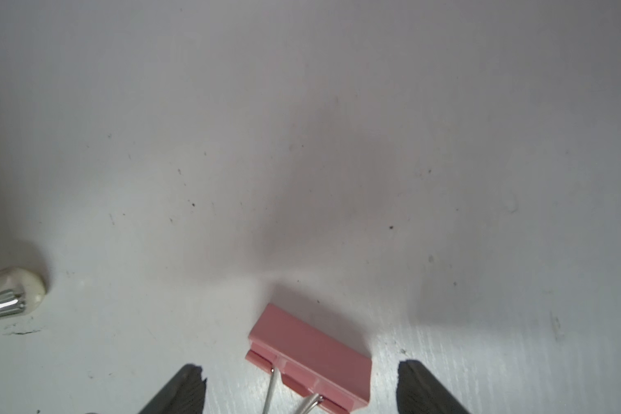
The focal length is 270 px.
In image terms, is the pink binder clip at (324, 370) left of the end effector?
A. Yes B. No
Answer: B.
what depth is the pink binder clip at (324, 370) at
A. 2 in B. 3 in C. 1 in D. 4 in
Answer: D.
